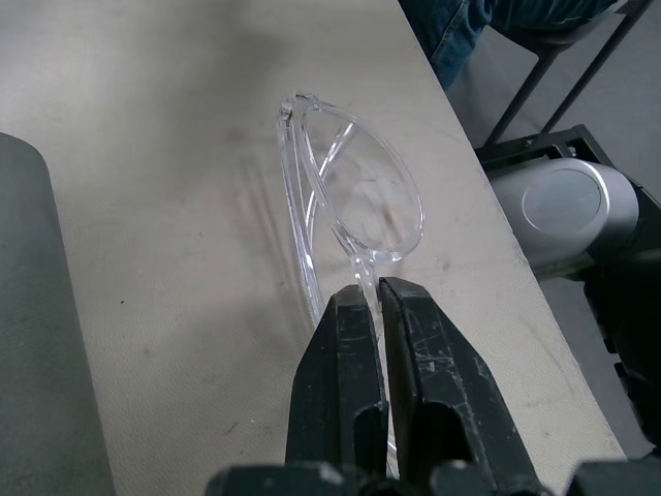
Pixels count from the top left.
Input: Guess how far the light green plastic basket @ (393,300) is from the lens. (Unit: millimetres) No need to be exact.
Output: Not in the image.
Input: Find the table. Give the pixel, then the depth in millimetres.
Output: (176,238), 132mm
